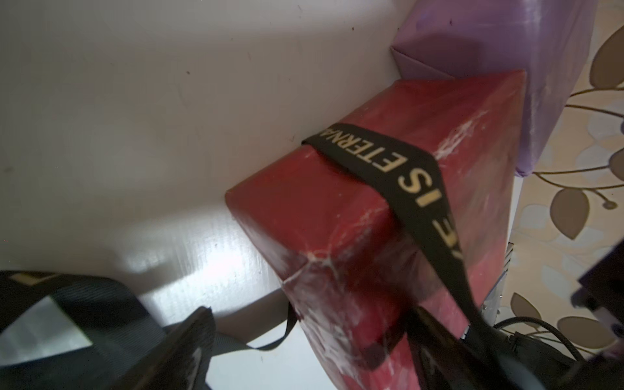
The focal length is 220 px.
Could you work out how far sideways the hand must move to line up with the black lettered ribbon located at (397, 165)? (Unit: mm) Just the number. Positive means right. 32
How far left or right, up or down, and forward or back must the fingertips move to reach the lilac box located at (490, 40)? (Unit: mm) Just the number. Count right and down and forward as positive. [92, -104, 71]
Measure how far the black lettered ribbon located at (397, 165) sits above or below the gripper's centerline in the wrist view. (Unit: mm) Just the number. Positive means down. -61
How much farther forward along the approach axis is the black lettered ribbon located at (397, 165) than the fingertips? (Unit: mm) Just the number. 14
